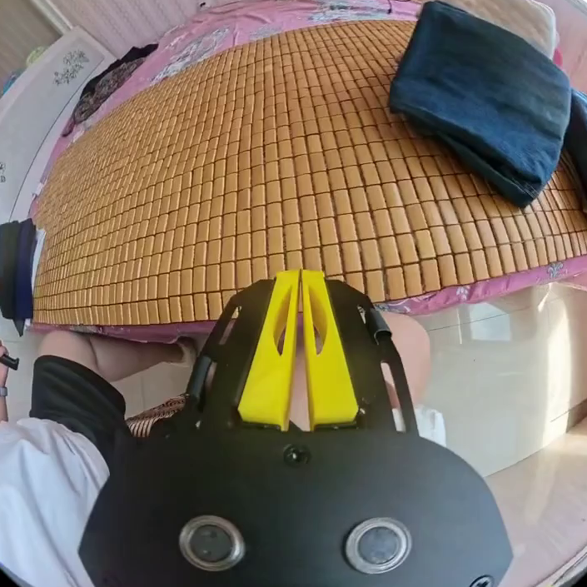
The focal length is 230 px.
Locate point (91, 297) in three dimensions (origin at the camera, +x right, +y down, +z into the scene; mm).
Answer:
(-373, 16, 335)

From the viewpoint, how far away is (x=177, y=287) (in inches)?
11.28

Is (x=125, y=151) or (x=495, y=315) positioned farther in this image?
(x=495, y=315)

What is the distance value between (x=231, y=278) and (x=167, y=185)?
0.727ft

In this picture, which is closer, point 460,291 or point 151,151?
point 460,291

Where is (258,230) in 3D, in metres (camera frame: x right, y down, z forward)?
(-0.043, -0.076, 0.272)

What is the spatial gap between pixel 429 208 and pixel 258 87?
38.7cm

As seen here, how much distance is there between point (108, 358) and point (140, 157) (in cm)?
44.7

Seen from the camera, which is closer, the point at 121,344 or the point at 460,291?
the point at 460,291

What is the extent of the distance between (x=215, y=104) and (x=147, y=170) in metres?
0.189

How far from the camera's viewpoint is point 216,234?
0.940 feet

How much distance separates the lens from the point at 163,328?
11.92 inches

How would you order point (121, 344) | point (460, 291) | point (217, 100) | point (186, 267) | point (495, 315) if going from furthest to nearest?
point (495, 315), point (121, 344), point (217, 100), point (186, 267), point (460, 291)

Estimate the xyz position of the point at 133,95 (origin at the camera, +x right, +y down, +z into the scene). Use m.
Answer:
(-0.550, -0.650, 0.488)

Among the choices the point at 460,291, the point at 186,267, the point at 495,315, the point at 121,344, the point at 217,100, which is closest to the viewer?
the point at 460,291

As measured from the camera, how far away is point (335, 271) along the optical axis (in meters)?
0.243

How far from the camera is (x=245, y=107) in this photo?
33.2cm

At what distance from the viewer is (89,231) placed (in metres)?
0.374

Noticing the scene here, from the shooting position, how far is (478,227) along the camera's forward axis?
0.209m

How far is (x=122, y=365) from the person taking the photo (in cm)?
45.0

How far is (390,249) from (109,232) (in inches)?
18.73

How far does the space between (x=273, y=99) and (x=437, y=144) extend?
282 mm

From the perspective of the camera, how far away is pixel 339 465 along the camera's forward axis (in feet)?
0.146
